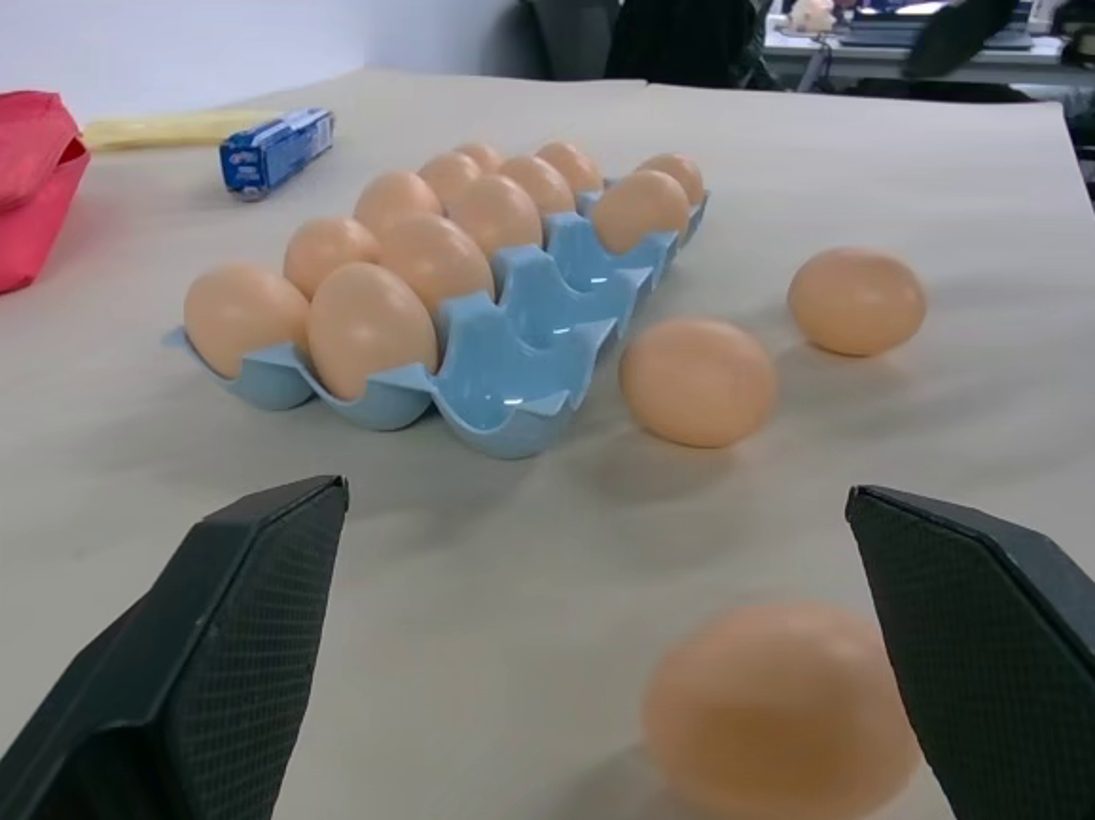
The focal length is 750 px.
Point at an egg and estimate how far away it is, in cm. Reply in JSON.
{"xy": [245, 311], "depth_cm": 23.8}
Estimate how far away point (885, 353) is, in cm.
28.2
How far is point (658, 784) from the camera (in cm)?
13.6
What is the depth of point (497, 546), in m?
0.198
